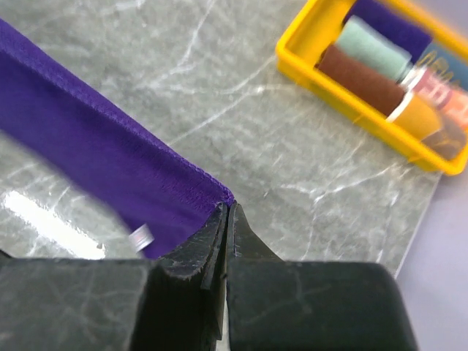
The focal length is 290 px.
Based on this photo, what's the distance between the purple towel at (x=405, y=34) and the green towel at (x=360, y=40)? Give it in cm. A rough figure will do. 9 cm
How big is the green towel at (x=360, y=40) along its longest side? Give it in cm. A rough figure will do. 13 cm
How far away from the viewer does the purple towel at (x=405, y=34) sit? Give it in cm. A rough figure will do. 52 cm
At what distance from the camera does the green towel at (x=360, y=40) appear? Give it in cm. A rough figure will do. 50 cm
